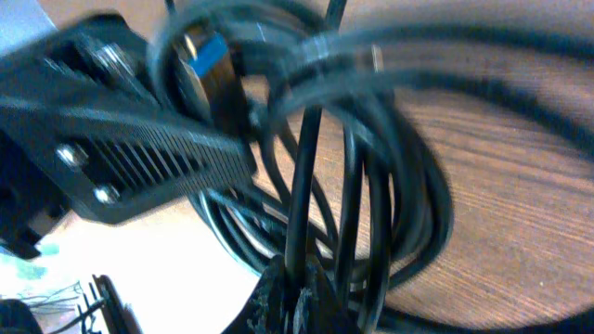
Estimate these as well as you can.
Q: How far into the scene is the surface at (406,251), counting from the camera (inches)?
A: 4
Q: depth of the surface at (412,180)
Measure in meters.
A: 0.09
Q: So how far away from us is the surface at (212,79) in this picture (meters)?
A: 0.08
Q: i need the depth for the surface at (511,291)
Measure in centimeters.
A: 17
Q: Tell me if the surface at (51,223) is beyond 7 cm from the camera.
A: yes
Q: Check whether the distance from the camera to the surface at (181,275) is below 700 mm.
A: yes
